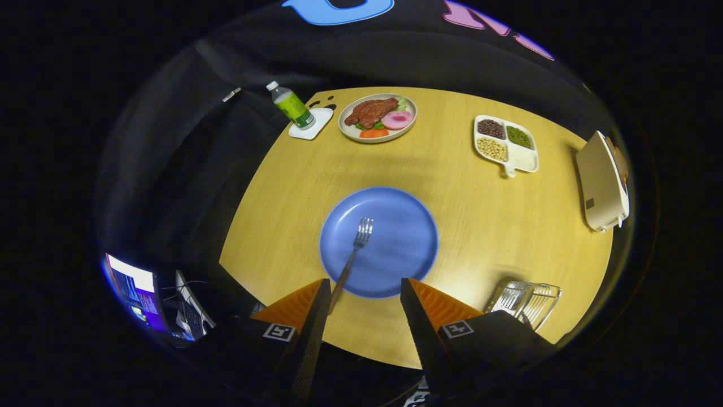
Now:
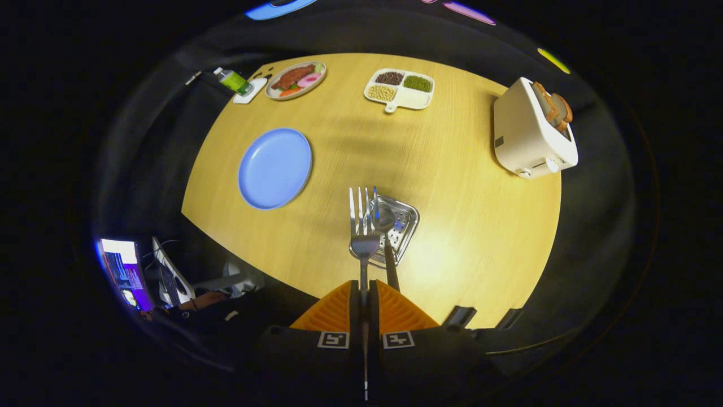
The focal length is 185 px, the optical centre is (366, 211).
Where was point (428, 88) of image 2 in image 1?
[529, 144]
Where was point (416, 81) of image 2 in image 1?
[516, 133]
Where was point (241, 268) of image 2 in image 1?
hidden
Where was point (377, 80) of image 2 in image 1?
[480, 130]
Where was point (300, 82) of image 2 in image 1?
[386, 121]
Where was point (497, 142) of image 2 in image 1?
[587, 204]
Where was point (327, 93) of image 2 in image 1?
[427, 141]
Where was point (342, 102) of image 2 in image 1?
[451, 156]
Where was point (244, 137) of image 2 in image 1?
[316, 188]
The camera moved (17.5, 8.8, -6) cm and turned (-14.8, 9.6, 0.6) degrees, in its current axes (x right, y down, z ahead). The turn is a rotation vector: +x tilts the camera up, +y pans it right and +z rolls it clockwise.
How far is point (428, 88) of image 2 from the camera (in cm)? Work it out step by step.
Match in image 1: (529, 144)
Lens distortion: too large to triangulate
Estimated depth ≈ 33.3 cm
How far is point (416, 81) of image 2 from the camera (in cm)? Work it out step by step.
Match in image 1: (516, 133)
Lens distortion: too large to triangulate
Estimated depth ≈ 33.9 cm
